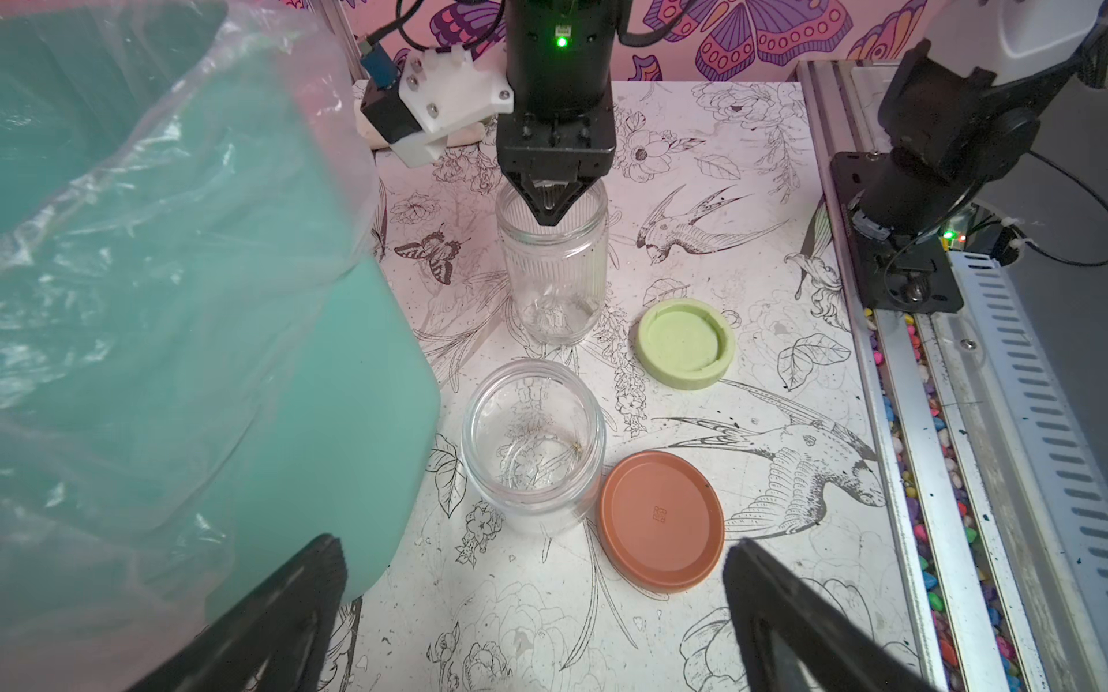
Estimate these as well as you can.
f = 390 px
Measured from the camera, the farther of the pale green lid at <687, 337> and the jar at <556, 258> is the pale green lid.
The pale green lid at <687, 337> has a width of 8 cm.
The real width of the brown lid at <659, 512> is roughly 8 cm.
